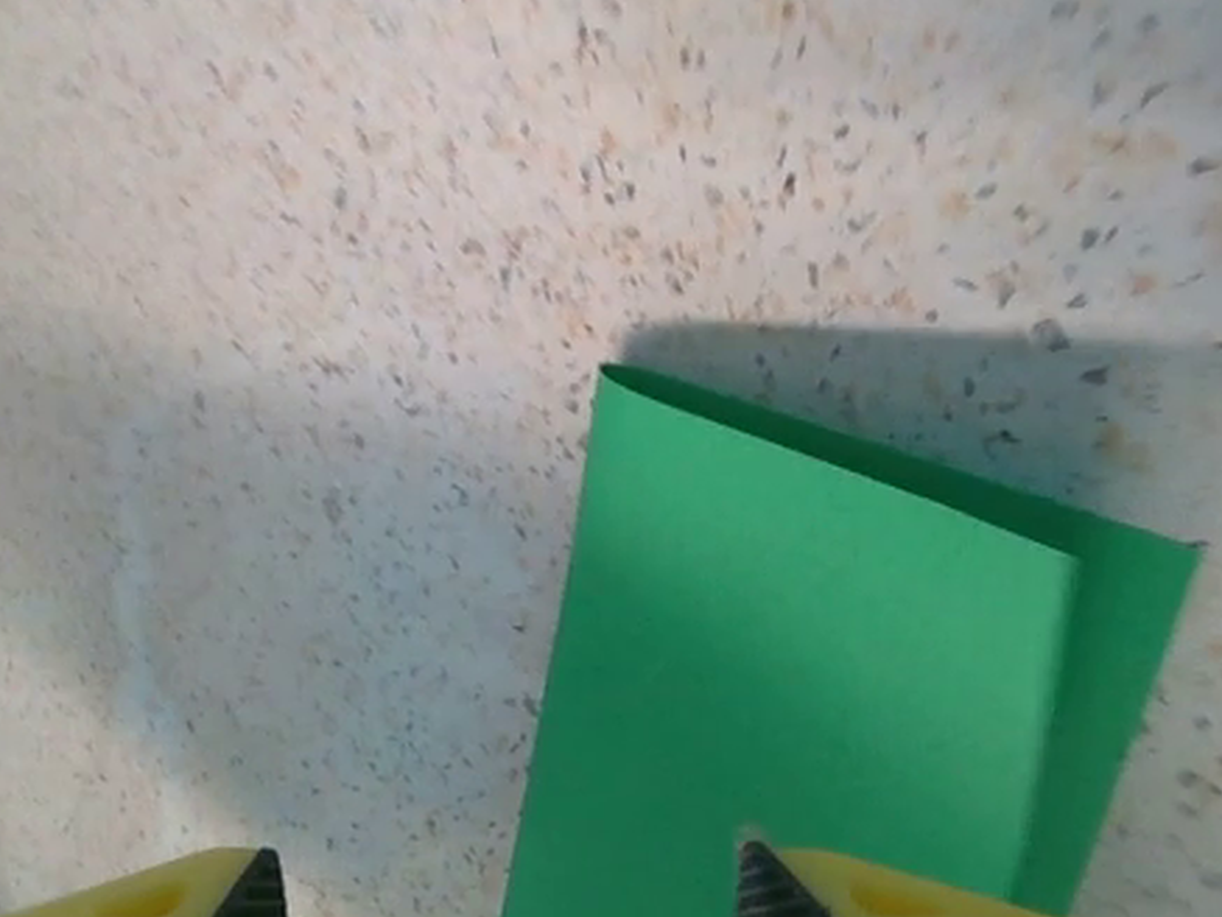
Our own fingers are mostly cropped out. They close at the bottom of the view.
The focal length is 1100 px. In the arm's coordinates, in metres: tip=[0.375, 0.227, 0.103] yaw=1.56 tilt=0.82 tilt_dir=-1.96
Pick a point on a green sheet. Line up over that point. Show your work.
Green sheet: pixel (843, 644)
Spot straight below the gripper: (921, 674)
Offset right in the picture ≈ -0.012 m
Offset up in the picture ≈ 0.002 m
Picture right, in the arm's axes = (cos(yaw), sin(yaw)) = (cos(1.56), sin(1.56)) = (0.011, 1.000)
Picture up, in the arm's axes = (-sin(yaw), cos(yaw)) = (-1.000, 0.011)
Move = offset right * picture right + offset up * picture up = -0.012 * (0.011, 1.000) + 0.002 * (-1.000, 0.011) = (-0.002, -0.012) m
Target = tip + move = (0.375, 0.227) + (-0.002, -0.012) = (0.373, 0.215) m
Distance to move = sqrt((-0.002)^2 + (-0.012)^2) = 0.012 m
Already lined up (within 0.02 m)? 0.012 < 0.02, so yes
